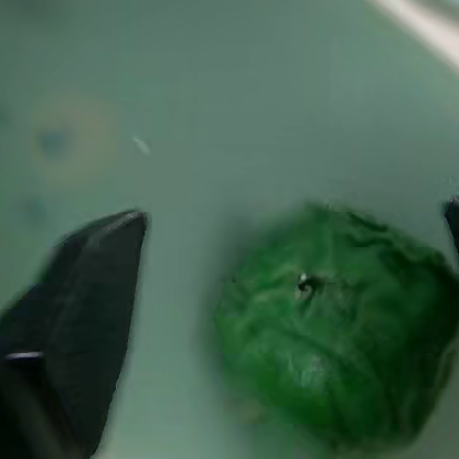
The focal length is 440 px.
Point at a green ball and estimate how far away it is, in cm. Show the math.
Location: (338, 318)
Endpoints: (289, 420), (392, 229)
Size in the image = sqrt((392 - 289)**2 + (420 - 229)**2) = 217 px
Real size ~ 4.8 cm
Distance = focal length * real size / size in the image = 440 * 4.8 / 217 = 9.7 cm
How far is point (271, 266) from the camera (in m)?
0.101
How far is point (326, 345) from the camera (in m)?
0.089
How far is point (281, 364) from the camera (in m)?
0.092
